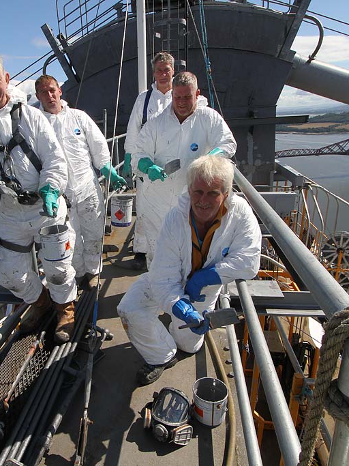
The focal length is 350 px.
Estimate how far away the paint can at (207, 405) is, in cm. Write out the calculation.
Endpoints: (210, 377), (210, 427)
Actual size ≈ 31.0 cm
Size in pixels = 427 − 377 = 50 px
Distance from the camera = focal length × actual size ÷ size in pixels = 350 × 31.0 ÷ 50 = 217.0 cm
